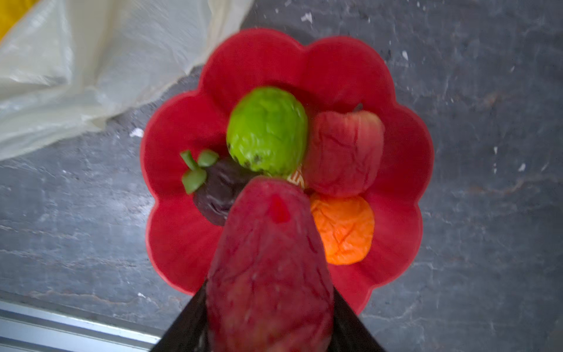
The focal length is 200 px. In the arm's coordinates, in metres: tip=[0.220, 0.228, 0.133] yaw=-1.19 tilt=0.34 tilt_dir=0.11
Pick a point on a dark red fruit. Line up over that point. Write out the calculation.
Dark red fruit: at (271, 267)
Spot straight below the gripper: (257, 207)
Gap right in the picture ≈ -0.001 m
Gap up in the picture ≈ 0.024 m, after correcting for the viewing angle (in raw pixels, the point is below the landing spot)
Picture right, in the arm's axes = (cos(yaw), sin(yaw)) = (cos(-1.19), sin(-1.19)) = (0.372, -0.928)
Picture up, in the arm's axes = (-sin(yaw), cos(yaw)) = (0.928, 0.372)
Move = gap right · picture right + gap up · picture up = -0.001 · (0.372, -0.928) + 0.024 · (0.928, 0.372) = (0.022, 0.010) m
Goal = tip + move = (0.220, 0.228) + (0.022, 0.010) = (0.242, 0.238) m
Length of the move = √(0.022² + 0.010²) = 0.024 m
Already lined up (within 0.02 m)? 0.024 ≥ 0.02, so no
